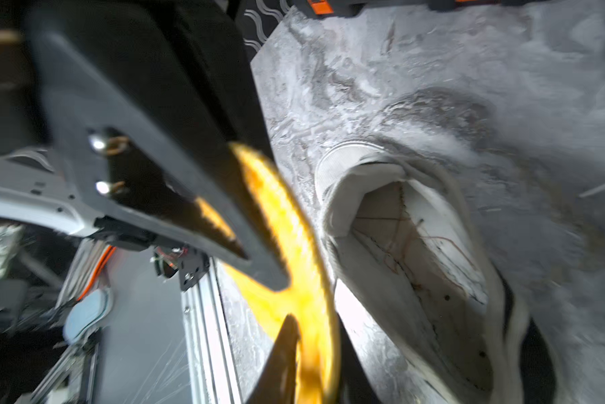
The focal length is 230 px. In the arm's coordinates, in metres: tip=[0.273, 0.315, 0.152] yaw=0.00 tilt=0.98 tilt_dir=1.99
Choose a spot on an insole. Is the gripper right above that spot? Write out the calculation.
Insole: pixel (290, 244)
Spot straight below the gripper: (396, 311)
Error right in the image ≈ 0.012 m, after correcting for the viewing angle (in raw pixels, the point is left of the landing spot)
Error up in the image ≈ 0.024 m
Image right, in the arm's axes = (cos(yaw), sin(yaw)) = (cos(0.00), sin(0.00)) = (1.000, 0.000)
Image up, in the arm's axes = (-sin(yaw), cos(yaw)) = (0.000, 1.000)
Move = error right · image right + error up · image up = 0.012 · (1.000, 0.000) + 0.024 · (0.000, 1.000) = (0.012, 0.024) m
Target = tip + move = (0.273, 0.315) + (0.012, 0.024) = (0.285, 0.339) m
Length of the move = √(0.012² + 0.024²) = 0.027 m
Lined up (within 0.02 m)? 0.027 ≥ 0.02, so no
